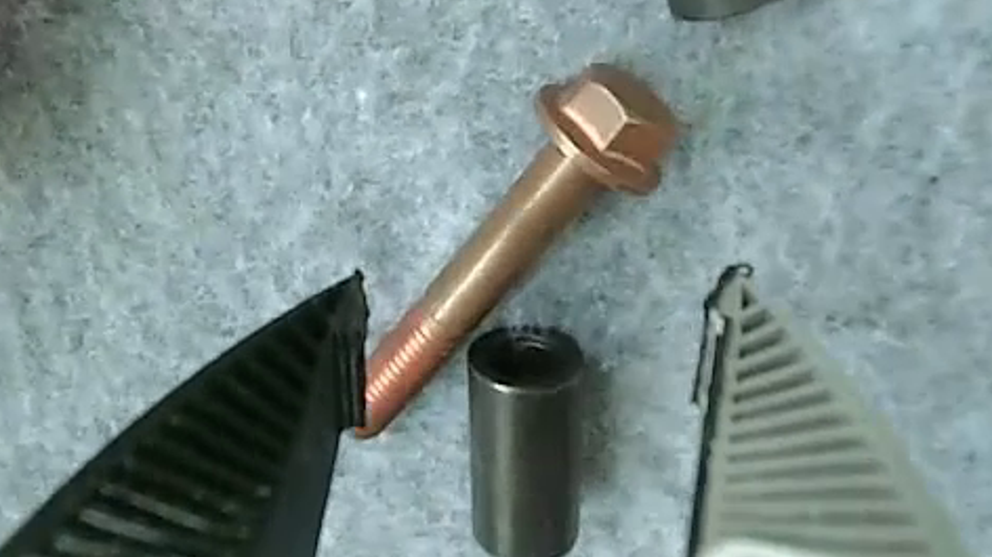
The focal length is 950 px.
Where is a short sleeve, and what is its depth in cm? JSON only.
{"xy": [526, 442], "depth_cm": 14.3}
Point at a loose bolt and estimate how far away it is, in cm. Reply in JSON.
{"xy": [518, 232], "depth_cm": 13.8}
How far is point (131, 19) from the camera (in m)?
0.14
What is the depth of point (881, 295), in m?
0.14
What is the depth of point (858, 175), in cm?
13.7
